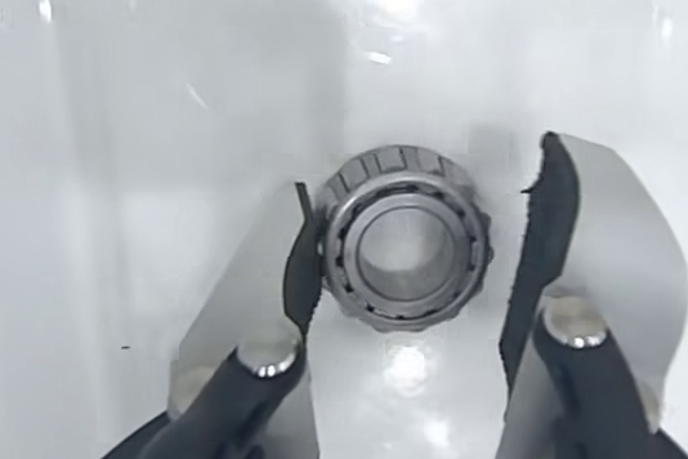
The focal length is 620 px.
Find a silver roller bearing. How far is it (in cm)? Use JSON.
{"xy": [403, 258], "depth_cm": 12.8}
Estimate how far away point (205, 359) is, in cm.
8.7
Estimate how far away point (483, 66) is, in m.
0.13
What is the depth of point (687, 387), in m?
0.15
